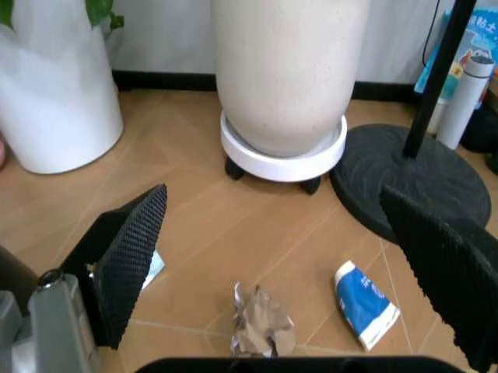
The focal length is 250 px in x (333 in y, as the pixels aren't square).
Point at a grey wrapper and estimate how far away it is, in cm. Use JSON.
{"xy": [261, 326], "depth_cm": 43.4}
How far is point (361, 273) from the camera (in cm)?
52.4
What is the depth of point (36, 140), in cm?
74.2
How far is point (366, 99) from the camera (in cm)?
108.3
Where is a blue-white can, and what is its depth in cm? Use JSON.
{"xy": [365, 299], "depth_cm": 48.4}
